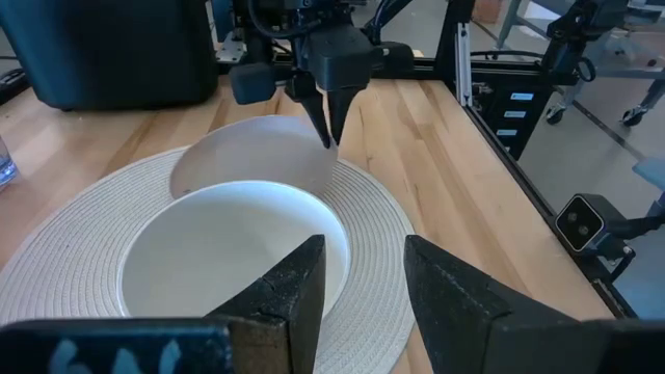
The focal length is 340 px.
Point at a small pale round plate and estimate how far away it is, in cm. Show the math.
Pixel: (255, 158)
Endpoints: (180, 158), (337, 153)
Apparent size = √((337 - 180)² + (158 - 153)²) = 157 px
Actual size ≈ 18.8 cm
Distance from the camera = focal length · actual size / apparent size = 340 · 18.8 / 157 = 40.7 cm
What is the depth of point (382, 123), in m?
0.526
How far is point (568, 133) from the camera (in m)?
2.251
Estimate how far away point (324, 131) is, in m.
0.378
